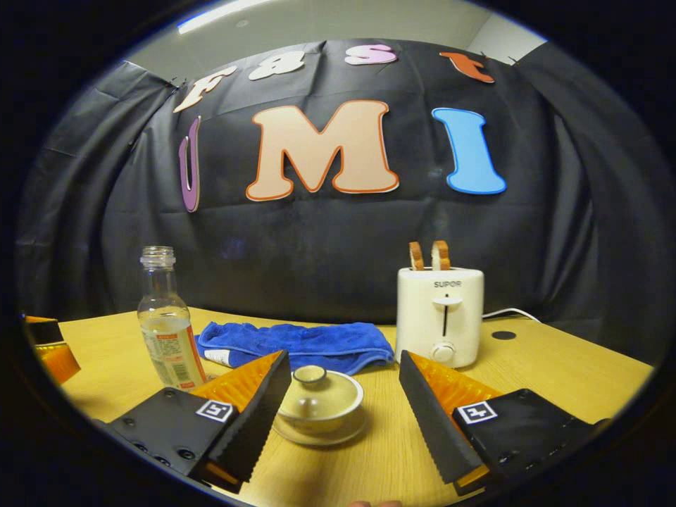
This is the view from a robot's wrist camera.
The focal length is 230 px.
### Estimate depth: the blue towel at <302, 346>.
Estimated at 324 mm.

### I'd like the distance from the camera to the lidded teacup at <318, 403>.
The camera is 145 mm from the lidded teacup at <318, 403>.

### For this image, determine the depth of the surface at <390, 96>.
The camera is 468 mm from the surface at <390, 96>.

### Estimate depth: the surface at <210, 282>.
About 602 mm.

